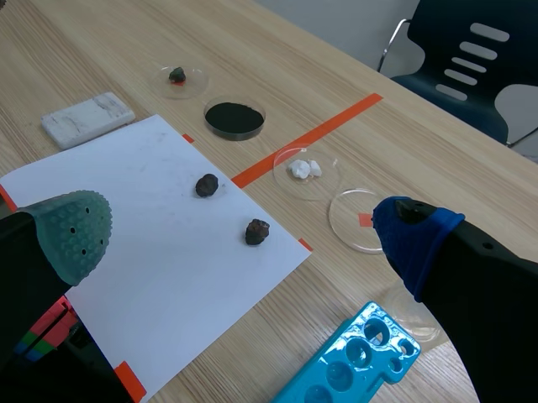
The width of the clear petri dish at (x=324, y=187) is 9.2 cm.
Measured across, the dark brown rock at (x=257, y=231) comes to 2.4 cm.
